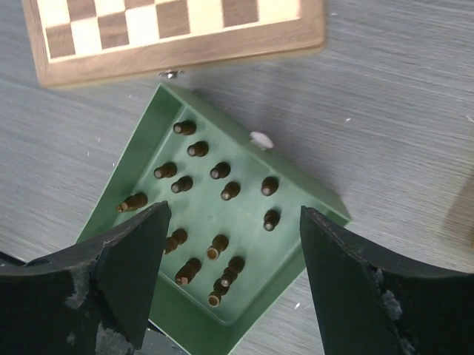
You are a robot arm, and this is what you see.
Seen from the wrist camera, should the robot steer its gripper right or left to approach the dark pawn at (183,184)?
Left.

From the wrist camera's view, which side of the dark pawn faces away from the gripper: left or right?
Left.

